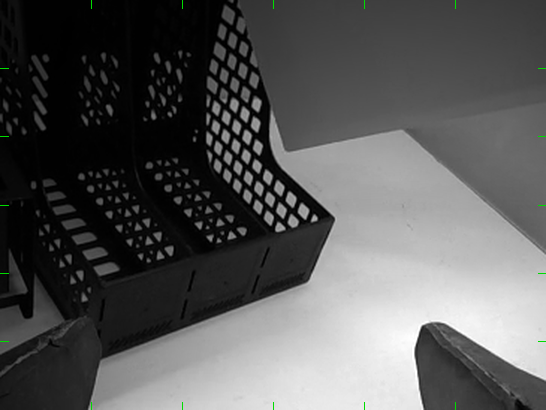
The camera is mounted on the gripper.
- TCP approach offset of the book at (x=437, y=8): 37.0 cm
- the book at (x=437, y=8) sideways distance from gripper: 13.0 cm right
